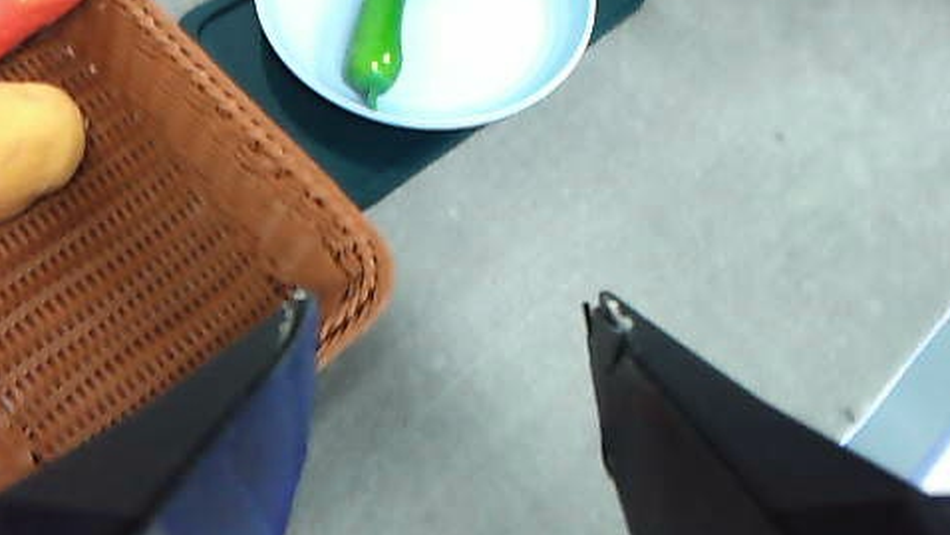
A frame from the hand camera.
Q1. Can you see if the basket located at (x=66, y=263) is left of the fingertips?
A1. yes

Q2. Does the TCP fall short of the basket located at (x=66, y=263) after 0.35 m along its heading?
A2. no

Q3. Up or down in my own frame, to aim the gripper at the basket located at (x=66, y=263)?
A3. down

